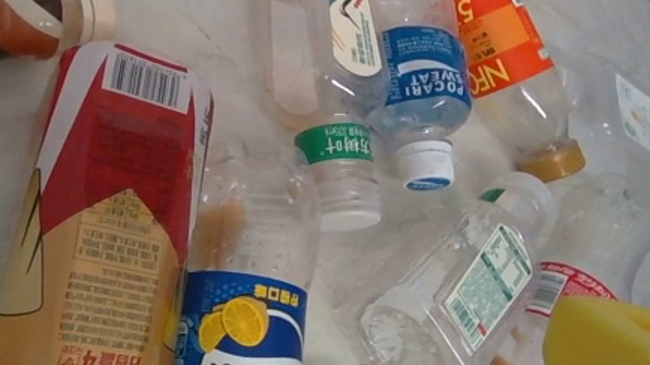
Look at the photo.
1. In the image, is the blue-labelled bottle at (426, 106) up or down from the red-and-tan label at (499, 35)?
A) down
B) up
A
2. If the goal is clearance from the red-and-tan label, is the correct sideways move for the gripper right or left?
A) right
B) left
B
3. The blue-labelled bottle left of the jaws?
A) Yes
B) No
B
